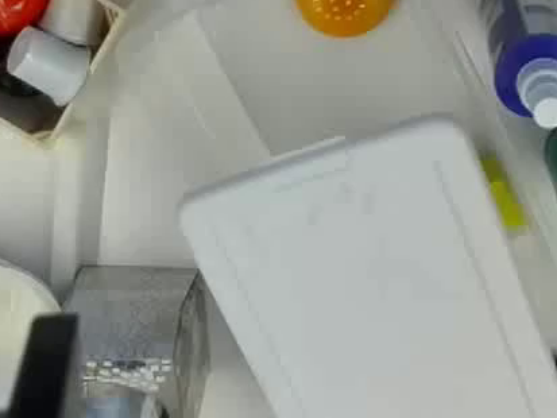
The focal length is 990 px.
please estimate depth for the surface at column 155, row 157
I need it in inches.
32.8 in
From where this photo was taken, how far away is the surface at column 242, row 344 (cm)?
75.1 cm
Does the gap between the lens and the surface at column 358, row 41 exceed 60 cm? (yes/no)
Yes
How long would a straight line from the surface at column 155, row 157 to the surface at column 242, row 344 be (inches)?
7.3 in
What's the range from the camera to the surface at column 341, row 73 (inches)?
30.8 in
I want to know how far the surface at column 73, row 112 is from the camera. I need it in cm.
82.0 cm
